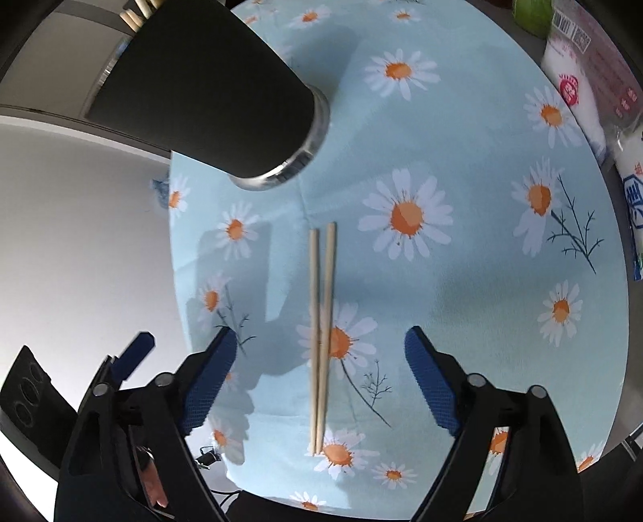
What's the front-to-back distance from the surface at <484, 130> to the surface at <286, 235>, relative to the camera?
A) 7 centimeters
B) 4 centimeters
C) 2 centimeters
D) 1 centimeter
A

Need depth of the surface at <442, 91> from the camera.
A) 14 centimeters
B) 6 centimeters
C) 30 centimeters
A

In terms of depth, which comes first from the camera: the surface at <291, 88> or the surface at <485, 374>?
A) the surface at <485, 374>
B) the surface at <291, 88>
A

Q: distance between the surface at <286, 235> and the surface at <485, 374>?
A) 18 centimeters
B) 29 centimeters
A

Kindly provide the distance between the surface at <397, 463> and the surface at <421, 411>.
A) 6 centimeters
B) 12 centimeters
A

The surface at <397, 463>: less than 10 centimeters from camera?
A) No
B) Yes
A

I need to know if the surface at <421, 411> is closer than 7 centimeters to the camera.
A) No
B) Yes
A

